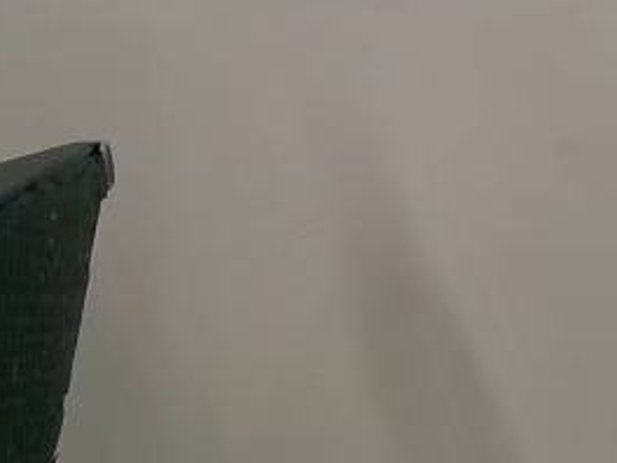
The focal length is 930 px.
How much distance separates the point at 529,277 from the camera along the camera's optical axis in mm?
197

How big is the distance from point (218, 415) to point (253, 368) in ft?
0.042

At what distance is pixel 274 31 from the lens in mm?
280

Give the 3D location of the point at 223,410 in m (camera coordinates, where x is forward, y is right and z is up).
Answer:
(0.166, -0.014, -0.031)

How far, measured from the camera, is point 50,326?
0.294ft

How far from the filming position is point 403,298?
192 millimetres

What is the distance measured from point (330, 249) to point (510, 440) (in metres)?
0.059

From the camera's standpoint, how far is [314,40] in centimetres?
27.6

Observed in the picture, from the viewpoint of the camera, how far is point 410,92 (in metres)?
0.256

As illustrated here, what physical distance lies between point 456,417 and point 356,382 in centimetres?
1.9

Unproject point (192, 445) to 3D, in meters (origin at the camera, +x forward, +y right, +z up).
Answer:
(0.158, -0.019, -0.035)

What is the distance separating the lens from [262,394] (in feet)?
0.559

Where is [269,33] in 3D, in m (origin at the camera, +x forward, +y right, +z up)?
(0.278, -0.012, 0.060)

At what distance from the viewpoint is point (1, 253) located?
78 mm

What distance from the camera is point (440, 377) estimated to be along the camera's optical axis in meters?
0.176
